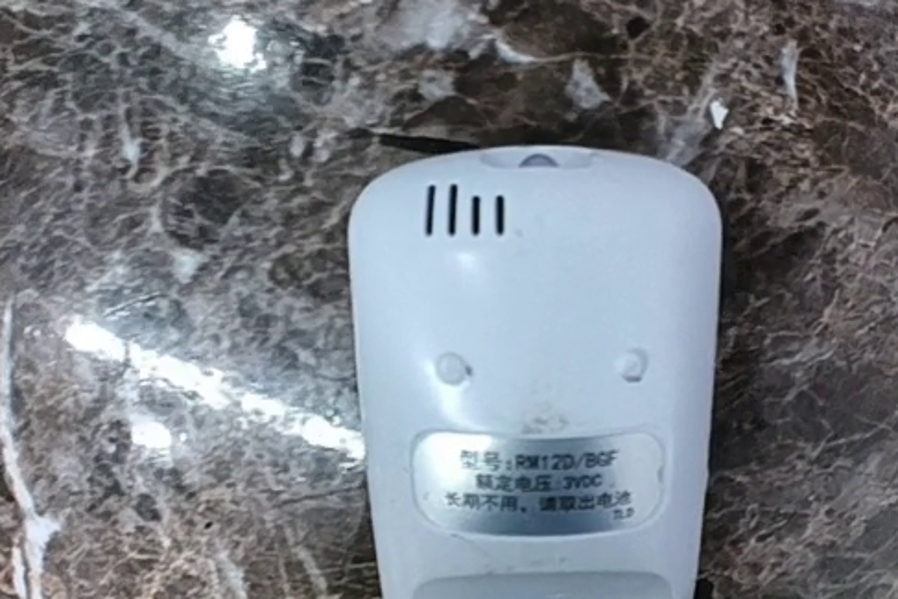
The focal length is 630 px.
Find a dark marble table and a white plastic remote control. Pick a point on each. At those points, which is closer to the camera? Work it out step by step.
Dark marble table: pixel (886, 522), depth ≈ 9.7 cm
White plastic remote control: pixel (535, 336), depth ≈ 6.5 cm
Depths: 6.5 < 9.7
Closer: white plastic remote control
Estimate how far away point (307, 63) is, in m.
0.081
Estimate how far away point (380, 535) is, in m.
0.075
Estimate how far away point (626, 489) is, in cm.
6.9
